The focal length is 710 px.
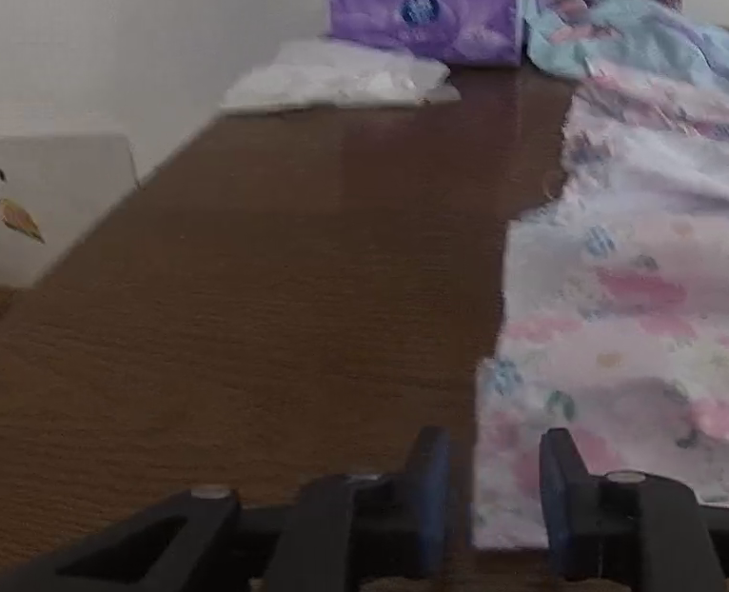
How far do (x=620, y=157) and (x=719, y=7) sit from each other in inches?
19.61

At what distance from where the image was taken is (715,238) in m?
0.195

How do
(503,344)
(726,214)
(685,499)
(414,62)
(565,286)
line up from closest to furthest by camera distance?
(685,499) < (503,344) < (565,286) < (726,214) < (414,62)

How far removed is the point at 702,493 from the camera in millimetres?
157

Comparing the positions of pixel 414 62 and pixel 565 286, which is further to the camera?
pixel 414 62

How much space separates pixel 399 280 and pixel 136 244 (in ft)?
0.425

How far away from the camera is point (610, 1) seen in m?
0.539

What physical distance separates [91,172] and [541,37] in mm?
711

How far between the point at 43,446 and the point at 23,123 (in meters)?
0.913

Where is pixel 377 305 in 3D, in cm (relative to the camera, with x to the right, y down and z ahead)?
(0.5, 0.4, 25.5)

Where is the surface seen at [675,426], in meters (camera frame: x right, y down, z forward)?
(0.077, 0.033, 0.162)

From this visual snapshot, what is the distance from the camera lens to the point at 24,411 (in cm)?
22.5

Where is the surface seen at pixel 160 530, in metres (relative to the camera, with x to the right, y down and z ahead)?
(-0.028, 0.031, 0.088)

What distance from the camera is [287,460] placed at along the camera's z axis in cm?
19.7

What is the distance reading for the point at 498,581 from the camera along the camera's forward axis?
15.4 centimetres

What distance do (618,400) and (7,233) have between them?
3.768 ft

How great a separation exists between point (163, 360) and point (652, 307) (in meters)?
0.165

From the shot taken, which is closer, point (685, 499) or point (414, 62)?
point (685, 499)

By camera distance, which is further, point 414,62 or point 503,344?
point 414,62

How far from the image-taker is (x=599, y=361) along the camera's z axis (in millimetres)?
170

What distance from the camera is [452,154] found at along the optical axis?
364mm

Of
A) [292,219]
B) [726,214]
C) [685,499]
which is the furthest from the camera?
[292,219]

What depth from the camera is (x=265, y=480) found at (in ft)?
0.629
